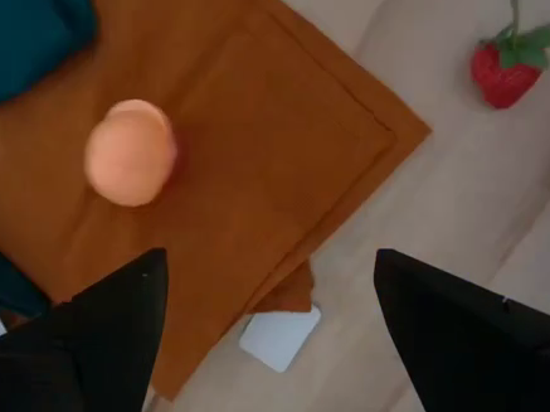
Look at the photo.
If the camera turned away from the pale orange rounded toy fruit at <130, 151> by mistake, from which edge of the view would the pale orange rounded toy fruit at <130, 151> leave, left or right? Left.
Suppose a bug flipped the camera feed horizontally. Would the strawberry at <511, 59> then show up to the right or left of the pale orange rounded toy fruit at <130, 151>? Left.
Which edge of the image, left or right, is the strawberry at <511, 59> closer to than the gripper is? Right.
